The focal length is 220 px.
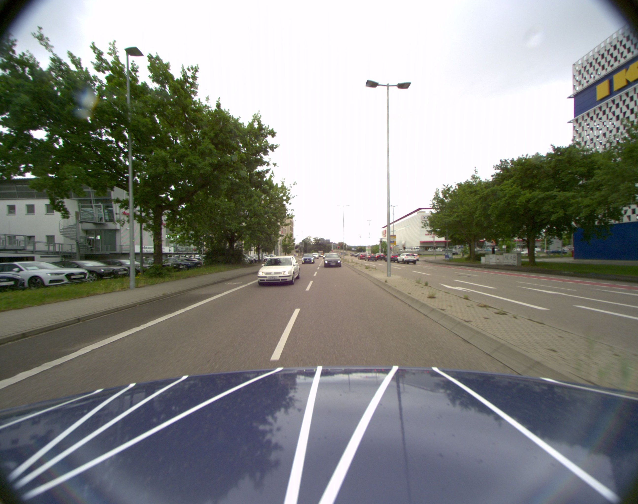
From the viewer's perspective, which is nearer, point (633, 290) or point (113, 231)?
point (633, 290)

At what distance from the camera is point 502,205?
22.4m

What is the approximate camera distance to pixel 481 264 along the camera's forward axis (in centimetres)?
3158

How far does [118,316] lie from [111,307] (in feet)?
2.86

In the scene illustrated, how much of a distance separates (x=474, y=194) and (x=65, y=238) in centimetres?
5356

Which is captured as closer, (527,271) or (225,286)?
(225,286)

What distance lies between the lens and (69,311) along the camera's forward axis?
6529 millimetres

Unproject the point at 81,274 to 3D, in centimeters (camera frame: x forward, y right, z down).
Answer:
(1113, -1187, 98)

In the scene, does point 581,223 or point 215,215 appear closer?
point 215,215

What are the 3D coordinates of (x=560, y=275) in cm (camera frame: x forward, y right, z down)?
(1815, 1943, 175)

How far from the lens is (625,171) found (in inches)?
591

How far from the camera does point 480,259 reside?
38.8m

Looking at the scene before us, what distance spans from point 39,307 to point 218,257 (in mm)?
17991

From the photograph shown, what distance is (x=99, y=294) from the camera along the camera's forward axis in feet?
27.8

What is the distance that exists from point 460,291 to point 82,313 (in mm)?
13071

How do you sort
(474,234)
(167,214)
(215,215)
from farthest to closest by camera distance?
(474,234), (215,215), (167,214)

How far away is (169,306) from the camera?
24.6 feet

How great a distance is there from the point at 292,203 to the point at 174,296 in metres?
17.1

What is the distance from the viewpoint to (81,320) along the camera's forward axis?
226 inches

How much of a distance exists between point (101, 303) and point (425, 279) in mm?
14924

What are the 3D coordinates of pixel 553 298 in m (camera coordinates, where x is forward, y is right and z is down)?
(8.26, 8.59, 1.63)

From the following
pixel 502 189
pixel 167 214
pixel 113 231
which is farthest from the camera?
pixel 113 231

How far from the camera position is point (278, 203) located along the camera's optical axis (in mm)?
25410
